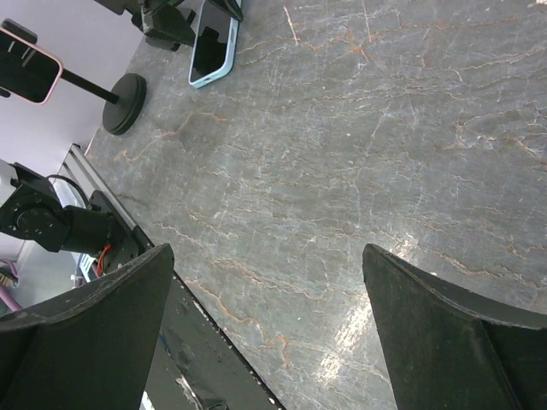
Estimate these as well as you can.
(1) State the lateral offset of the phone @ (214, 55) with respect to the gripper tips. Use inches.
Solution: left by 2.8 in
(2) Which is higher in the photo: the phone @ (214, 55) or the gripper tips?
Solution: the phone @ (214, 55)
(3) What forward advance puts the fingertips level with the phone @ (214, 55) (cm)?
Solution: approximately 35.0 cm
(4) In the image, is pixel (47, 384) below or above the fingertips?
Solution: below
